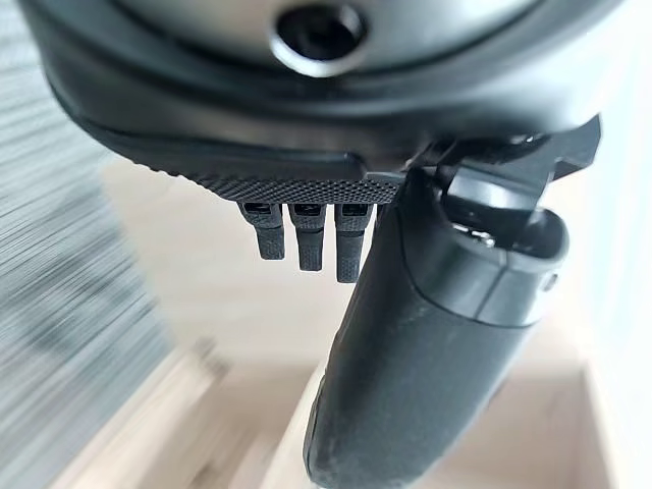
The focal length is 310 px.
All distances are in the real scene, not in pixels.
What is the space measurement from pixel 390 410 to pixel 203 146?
0.075m

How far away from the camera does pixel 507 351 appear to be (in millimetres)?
66

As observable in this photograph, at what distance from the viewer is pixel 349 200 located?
9.8 cm

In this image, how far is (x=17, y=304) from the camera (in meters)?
0.500

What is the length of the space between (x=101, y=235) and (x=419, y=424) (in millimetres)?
738

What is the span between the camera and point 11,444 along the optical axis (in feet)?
1.554

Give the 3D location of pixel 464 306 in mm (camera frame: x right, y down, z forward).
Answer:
(25, 10, 63)

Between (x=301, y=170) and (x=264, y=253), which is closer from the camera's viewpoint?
(x=301, y=170)

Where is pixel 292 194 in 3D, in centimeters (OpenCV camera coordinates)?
(-1.5, -2.0, 9.8)

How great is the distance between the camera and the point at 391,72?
0.168 feet

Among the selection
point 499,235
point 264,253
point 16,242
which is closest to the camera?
point 499,235

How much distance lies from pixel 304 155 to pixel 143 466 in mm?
717

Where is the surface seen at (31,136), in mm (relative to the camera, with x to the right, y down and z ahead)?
(-536, -210, 525)

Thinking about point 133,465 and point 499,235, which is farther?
point 133,465

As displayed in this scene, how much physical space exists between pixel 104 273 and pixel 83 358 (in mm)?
162

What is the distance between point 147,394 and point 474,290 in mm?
723

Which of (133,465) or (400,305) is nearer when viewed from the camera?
(400,305)

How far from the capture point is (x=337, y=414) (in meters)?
0.089

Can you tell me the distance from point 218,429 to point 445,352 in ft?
2.526

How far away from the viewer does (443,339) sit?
2.67 inches

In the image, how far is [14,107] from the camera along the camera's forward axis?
50.5 centimetres

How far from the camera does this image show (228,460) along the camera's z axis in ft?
2.191

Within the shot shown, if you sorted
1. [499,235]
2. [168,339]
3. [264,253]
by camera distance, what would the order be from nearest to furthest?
[499,235]
[264,253]
[168,339]
